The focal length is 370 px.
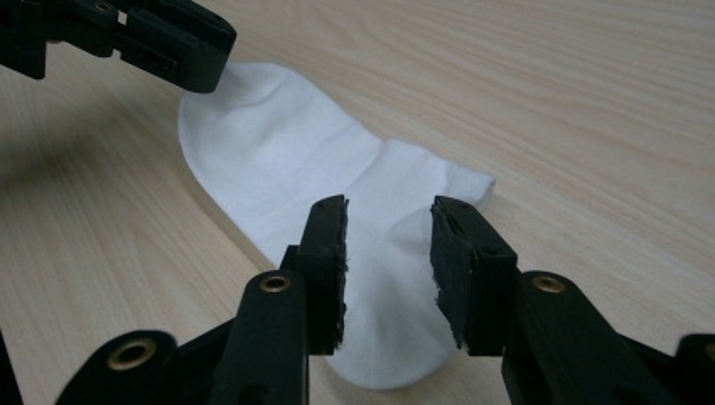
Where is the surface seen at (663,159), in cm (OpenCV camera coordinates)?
(13.5, -1.9, 15.9)

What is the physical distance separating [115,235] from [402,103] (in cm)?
16.5

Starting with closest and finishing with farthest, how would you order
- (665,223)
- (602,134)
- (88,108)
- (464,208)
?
1. (464,208)
2. (665,223)
3. (602,134)
4. (88,108)

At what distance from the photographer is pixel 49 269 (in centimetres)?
17.9

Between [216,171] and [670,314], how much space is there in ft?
0.648

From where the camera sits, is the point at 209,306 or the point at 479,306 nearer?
the point at 479,306

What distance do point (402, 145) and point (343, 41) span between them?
116mm

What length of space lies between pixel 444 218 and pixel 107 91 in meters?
0.276

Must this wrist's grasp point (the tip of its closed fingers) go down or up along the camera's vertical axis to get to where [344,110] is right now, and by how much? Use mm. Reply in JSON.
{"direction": "up", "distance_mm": 58}

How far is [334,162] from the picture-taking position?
181mm

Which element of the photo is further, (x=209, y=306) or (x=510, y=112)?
(x=510, y=112)

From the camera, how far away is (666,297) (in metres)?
0.129

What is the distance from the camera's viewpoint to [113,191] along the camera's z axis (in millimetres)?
203

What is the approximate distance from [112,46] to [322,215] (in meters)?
0.129

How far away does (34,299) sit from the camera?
171 millimetres

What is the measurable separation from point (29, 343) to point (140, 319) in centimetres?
5.1

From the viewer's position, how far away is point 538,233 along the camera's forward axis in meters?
0.150

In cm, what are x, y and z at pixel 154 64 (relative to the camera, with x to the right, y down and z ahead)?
(-8.7, -5.9, 15.7)

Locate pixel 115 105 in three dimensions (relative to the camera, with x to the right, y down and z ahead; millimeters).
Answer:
(-165, -66, 249)

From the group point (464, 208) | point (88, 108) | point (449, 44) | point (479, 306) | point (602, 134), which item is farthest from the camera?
point (88, 108)

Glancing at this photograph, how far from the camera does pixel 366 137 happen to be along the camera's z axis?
18.8cm

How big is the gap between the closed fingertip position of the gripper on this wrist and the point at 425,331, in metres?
0.042

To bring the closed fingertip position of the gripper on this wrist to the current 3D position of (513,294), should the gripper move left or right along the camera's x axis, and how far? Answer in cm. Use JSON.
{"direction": "right", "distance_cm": 2.1}

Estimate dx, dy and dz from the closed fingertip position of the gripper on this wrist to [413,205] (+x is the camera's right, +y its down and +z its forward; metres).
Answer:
(0.015, -0.005, 0.043)

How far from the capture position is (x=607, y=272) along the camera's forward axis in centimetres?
13.7

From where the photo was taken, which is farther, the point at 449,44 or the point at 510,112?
the point at 449,44

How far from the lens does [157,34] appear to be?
15.0cm
